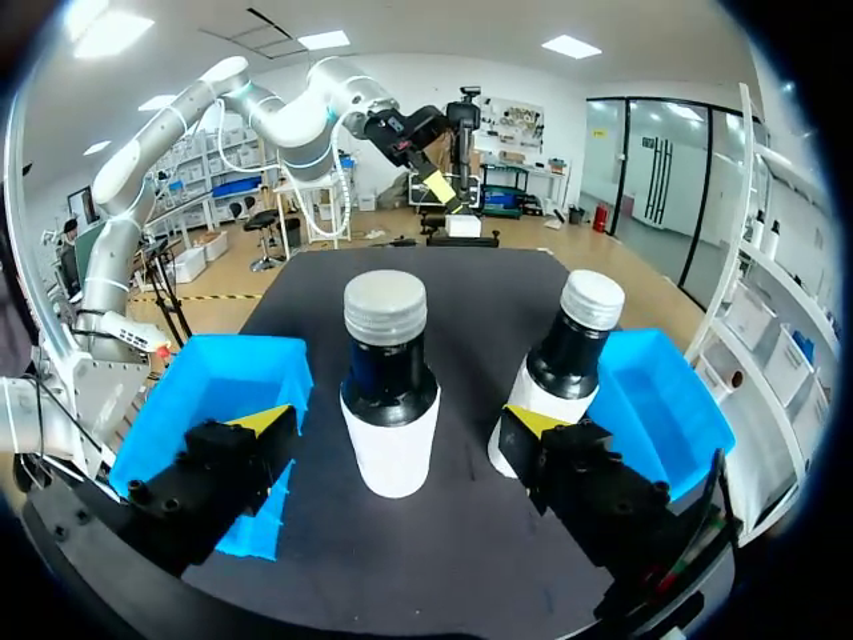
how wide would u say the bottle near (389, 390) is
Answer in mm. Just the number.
57
